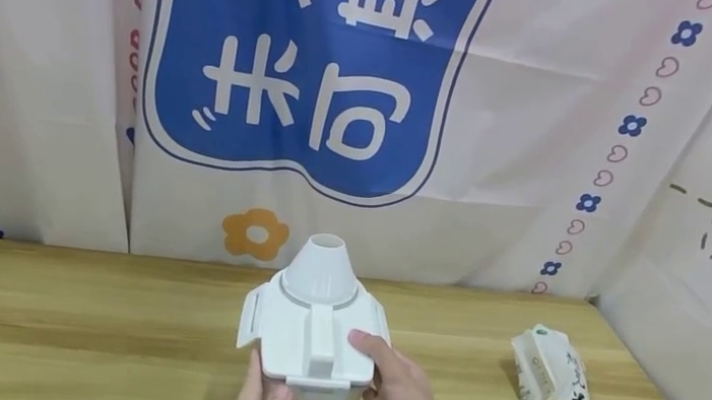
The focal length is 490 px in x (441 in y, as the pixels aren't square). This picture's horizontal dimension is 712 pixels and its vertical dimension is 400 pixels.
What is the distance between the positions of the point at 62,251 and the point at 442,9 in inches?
25.54

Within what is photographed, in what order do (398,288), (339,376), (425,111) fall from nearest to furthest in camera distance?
(339,376)
(425,111)
(398,288)

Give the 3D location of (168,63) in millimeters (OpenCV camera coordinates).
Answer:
(-225, -181, 580)

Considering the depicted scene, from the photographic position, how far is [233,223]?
28.19 inches

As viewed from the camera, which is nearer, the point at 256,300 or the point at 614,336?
the point at 256,300

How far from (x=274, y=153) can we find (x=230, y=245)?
183 mm

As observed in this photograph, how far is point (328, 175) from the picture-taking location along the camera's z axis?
0.671 meters

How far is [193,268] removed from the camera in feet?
2.376

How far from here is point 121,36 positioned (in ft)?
1.955

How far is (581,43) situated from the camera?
2.195 feet

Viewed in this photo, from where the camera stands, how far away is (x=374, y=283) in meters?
0.807

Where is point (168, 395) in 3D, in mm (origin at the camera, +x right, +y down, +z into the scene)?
(-204, 238, 508)

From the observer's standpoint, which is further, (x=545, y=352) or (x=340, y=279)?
(x=545, y=352)

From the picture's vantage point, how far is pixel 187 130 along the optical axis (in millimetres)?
625

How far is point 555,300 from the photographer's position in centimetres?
85.2

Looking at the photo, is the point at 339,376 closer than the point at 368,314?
Yes

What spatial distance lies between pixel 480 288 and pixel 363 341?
0.471 metres

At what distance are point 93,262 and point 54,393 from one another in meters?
0.253

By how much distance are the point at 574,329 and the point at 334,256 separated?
504 millimetres

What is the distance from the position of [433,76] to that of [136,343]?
1.711 feet

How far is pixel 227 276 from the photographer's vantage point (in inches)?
28.31

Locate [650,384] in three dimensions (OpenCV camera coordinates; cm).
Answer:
(40.6, 28.4, 69.2)

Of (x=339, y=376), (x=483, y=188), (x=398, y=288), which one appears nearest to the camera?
(x=339, y=376)
